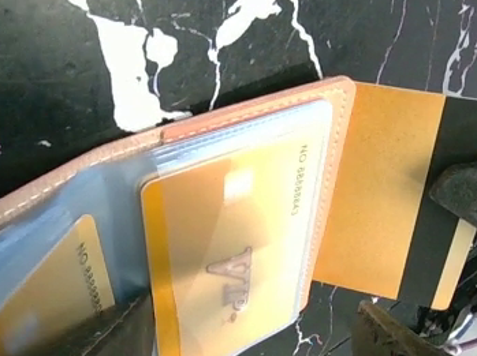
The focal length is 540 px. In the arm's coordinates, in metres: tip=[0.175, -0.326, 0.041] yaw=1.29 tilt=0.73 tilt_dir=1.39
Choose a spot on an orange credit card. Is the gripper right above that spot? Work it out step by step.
Orange credit card: pixel (227, 257)
Where the gripper would land: (221, 281)
Gap right in the picture ≈ 0.003 m
Gap up in the picture ≈ 0.008 m
Picture right, in the arm's axes = (cos(yaw), sin(yaw)) = (cos(1.29), sin(1.29)) = (0.277, 0.961)
Picture up, in the arm's axes = (-sin(yaw), cos(yaw)) = (-0.961, 0.277)
Move = gap right × picture right + gap up × picture up = 0.003 × (0.277, 0.961) + 0.008 × (-0.961, 0.277) = (-0.007, 0.005) m
New position = tip + move = (0.175, -0.326) + (-0.007, 0.005) = (0.168, -0.321) m
Distance to move = √((-0.007)² + 0.005²) = 0.009 m
Lined up (within 0.02 m)? 0.009 < 0.02, so yes
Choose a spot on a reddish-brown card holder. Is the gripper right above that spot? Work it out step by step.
Reddish-brown card holder: pixel (104, 175)
Where the gripper would land: (221, 281)
Gap right in the picture ≈ -0.023 m
Gap up in the picture ≈ 0.048 m
Picture right, in the arm's axes = (cos(yaw), sin(yaw)) = (cos(1.29), sin(1.29)) = (0.277, 0.961)
Picture up, in the arm's axes = (-sin(yaw), cos(yaw)) = (-0.961, 0.277)
Move = gap right × picture right + gap up × picture up = -0.023 × (0.277, 0.961) + 0.048 × (-0.961, 0.277) = (-0.052, -0.009) m
New position = tip + move = (0.175, -0.326) + (-0.052, -0.009) = (0.123, -0.335) m
Distance to move = √((-0.052)² + (-0.009)²) = 0.053 m
Lined up (within 0.02 m)? 0.053 ≥ 0.02, so no
